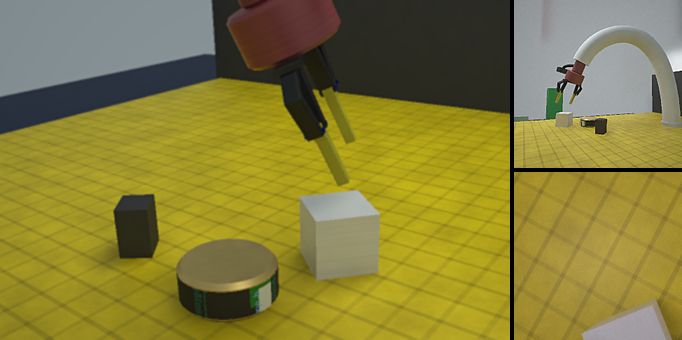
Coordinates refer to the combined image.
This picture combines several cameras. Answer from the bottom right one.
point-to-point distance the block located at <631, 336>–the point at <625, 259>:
8.5 centimetres.
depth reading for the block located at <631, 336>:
18.6 centimetres.
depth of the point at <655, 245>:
24.3 centimetres.
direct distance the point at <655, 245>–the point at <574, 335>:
11.8 centimetres.
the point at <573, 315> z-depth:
25.9 centimetres.
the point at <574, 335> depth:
25.7 centimetres.
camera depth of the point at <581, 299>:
25.9 centimetres.
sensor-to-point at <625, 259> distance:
25.0 centimetres.
